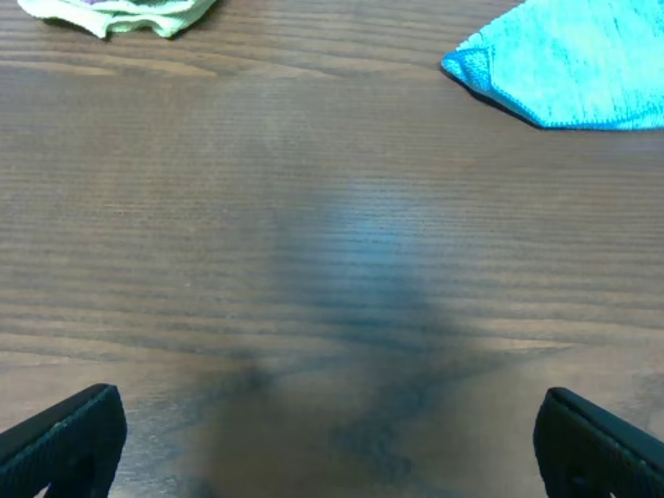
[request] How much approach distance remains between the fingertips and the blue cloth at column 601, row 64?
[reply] It's 24.3 centimetres.
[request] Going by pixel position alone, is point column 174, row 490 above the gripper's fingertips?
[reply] No.
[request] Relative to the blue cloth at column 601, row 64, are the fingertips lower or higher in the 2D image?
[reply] The fingertips are lower in the 2D image.
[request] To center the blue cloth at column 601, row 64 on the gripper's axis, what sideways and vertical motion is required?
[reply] Move the gripper 17.9 centimetres right and 5.3 centimetres up.
